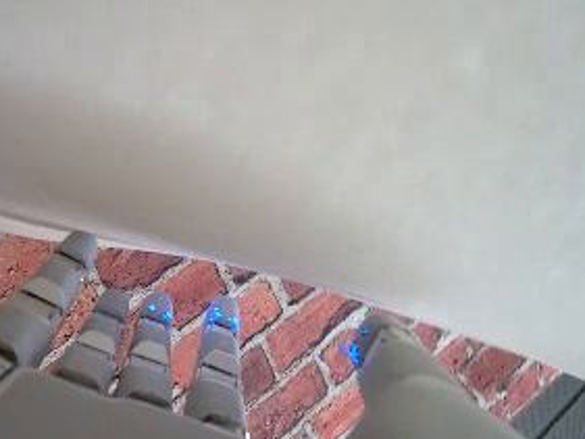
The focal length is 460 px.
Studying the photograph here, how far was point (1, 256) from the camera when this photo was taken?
17.47 inches

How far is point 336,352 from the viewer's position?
67.1cm

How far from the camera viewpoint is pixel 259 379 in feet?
1.972

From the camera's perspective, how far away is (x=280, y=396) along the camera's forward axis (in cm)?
61.9

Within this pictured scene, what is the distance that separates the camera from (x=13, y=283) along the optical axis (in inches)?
17.65

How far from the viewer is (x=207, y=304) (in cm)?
56.3

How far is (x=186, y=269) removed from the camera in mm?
552

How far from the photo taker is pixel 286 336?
62.6 cm

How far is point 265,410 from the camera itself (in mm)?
606
